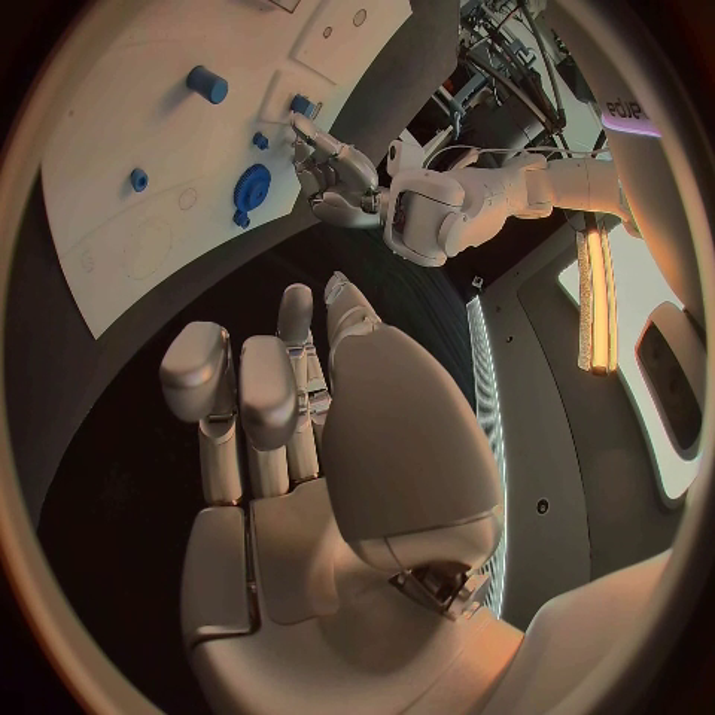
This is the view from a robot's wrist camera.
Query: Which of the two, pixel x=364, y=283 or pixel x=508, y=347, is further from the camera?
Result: pixel x=508, y=347
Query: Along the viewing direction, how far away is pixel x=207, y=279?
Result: 284 millimeters
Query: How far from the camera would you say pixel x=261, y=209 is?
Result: 284 millimeters
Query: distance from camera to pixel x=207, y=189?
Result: 163 millimeters
